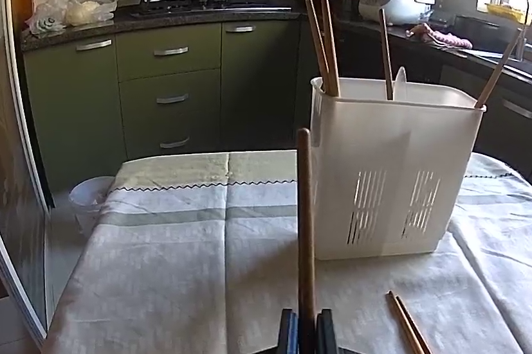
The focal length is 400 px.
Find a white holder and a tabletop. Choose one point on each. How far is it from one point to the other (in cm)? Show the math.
White holder: pixel (395, 172), depth ≈ 32.1 cm
Tabletop: pixel (180, 268), depth ≈ 34.7 cm
Gap across the image ≈ 20.6 cm
Depth gap = 34.7 - 32.1 = 2.6 cm
Distance = sqrt(gap across the image^2 + depth gap^2) = sqrt(20.6^2 + 2.6^2) = 20.8 cm
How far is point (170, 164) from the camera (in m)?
0.504
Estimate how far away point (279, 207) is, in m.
0.441
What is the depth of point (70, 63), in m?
1.296
